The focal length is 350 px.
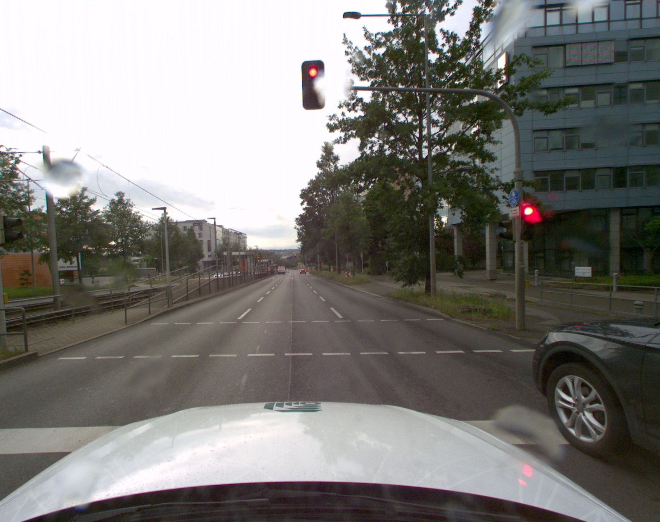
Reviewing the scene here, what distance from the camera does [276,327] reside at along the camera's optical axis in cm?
926

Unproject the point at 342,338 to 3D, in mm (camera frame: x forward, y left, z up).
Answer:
(7840, -237, -1716)

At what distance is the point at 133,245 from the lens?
1894 inches

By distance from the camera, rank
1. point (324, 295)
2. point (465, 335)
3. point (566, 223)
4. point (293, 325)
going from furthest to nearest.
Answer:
point (566, 223), point (324, 295), point (293, 325), point (465, 335)

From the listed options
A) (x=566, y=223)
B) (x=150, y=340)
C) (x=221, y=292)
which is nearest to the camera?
(x=150, y=340)

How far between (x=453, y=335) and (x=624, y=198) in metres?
32.7

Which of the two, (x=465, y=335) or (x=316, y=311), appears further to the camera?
(x=316, y=311)

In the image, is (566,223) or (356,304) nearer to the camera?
(356,304)

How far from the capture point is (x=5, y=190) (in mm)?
25447

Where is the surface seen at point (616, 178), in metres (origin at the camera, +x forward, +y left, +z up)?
(32.24, -23.30, 6.68)

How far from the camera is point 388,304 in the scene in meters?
15.3

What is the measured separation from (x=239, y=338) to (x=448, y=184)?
976cm

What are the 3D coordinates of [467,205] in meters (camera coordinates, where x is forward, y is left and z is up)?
(13.84, -5.01, 2.04)

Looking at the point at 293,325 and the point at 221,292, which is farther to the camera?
the point at 221,292

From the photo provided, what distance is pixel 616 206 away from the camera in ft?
107

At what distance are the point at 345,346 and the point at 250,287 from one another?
85.5 feet

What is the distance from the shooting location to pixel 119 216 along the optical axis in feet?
162

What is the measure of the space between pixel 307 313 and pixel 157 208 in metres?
7.60

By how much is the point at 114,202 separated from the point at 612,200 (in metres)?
58.7

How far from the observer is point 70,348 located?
21.7 feet

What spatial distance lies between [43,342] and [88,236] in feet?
130

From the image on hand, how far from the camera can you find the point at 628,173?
32272mm

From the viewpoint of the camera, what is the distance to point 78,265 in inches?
1858
